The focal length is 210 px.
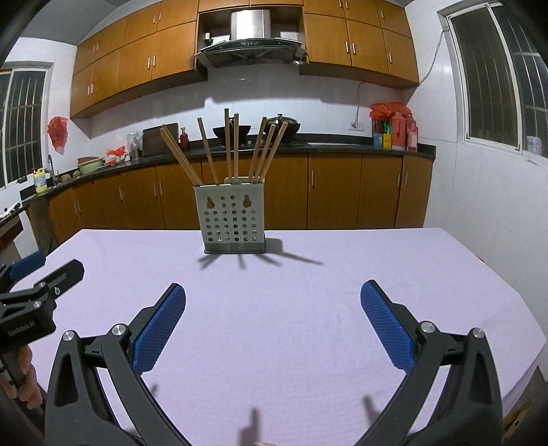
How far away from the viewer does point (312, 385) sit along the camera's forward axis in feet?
0.562

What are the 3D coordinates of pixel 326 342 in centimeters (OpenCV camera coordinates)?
(6.6, 14.8, 22.6)

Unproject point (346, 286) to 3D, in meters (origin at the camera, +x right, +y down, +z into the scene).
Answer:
(0.120, 0.106, 0.324)

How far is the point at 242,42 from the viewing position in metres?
1.165

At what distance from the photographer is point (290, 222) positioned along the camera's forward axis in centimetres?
162.1

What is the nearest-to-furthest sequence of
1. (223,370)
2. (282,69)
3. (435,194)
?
1. (223,370)
2. (435,194)
3. (282,69)

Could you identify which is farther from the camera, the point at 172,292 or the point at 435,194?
the point at 435,194

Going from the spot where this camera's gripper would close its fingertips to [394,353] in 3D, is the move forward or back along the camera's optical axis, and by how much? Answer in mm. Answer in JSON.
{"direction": "back", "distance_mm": 66}

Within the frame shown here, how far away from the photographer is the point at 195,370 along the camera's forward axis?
186 millimetres

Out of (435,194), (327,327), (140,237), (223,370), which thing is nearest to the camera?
(223,370)

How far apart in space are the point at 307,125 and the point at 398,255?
1771 millimetres

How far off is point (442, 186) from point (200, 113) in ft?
7.585

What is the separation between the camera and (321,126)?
6.108 feet

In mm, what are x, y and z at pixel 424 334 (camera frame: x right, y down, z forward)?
(57, 42, 56)

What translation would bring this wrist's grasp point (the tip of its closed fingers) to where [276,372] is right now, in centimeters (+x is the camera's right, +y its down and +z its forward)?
(0.2, 12.8, 6.1)

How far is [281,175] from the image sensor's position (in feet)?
4.844

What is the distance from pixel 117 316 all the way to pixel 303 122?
201.7cm

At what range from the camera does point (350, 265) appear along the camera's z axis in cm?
37.9

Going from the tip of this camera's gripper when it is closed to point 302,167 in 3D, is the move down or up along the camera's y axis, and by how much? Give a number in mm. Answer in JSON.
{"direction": "up", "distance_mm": 430}

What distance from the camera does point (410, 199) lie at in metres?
1.561

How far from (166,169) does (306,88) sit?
146.6 centimetres

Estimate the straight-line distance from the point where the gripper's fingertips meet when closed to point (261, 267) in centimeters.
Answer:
26.1

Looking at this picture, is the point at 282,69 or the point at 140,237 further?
the point at 282,69

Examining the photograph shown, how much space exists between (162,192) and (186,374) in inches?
61.80

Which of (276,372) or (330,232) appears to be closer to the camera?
(276,372)

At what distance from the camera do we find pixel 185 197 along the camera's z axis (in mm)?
1506

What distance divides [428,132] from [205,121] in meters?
2.124
